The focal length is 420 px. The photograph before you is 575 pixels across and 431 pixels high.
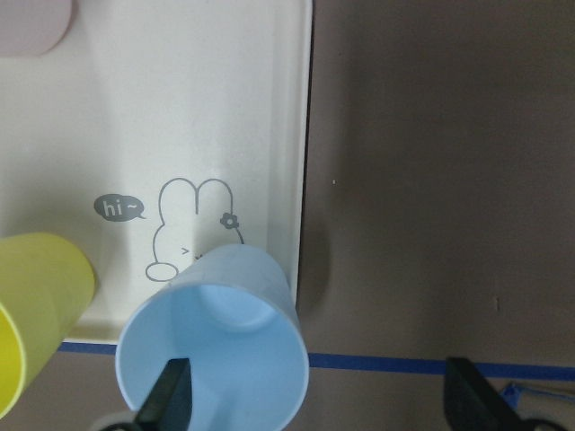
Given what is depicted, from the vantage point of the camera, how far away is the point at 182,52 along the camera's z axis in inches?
8.55

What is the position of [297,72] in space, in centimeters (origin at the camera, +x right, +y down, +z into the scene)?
(0.4, -7.6, 21.7)

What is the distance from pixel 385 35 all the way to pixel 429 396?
0.715 feet

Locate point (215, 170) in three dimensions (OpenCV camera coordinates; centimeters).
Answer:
(-4.1, -2.6, 23.2)

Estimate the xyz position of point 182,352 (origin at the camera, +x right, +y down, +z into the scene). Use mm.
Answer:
(-54, 68, 210)

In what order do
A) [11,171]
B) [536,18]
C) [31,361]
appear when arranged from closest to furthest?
1. [31,361]
2. [536,18]
3. [11,171]

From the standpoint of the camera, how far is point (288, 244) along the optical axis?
23.9 cm

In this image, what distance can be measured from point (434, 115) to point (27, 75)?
21.8 centimetres

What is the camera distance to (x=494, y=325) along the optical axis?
0.830ft

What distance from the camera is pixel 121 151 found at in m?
0.230

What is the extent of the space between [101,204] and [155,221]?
3.2 cm

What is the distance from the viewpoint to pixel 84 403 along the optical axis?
0.887 ft

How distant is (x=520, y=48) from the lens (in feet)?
0.706

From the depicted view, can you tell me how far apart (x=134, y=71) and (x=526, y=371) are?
29.1 centimetres

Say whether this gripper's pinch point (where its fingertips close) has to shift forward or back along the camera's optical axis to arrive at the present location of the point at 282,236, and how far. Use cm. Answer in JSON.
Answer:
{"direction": "forward", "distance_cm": 7.9}

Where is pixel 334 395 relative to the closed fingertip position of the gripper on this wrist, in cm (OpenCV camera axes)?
(1.6, 5.7, 10.6)

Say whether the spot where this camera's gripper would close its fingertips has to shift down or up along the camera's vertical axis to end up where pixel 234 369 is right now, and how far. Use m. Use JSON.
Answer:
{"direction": "down", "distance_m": 0.021}

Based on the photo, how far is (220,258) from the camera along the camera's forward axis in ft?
0.694

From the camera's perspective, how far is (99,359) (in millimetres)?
263

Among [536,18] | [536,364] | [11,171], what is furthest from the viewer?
[536,364]

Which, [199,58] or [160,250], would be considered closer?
[199,58]

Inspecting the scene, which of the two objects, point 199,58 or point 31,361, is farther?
point 199,58

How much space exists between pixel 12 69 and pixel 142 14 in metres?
0.076

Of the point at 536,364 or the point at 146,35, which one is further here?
the point at 536,364

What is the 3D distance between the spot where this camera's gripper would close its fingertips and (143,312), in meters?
0.076

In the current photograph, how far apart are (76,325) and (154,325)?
9.5 cm

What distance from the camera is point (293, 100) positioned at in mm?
221
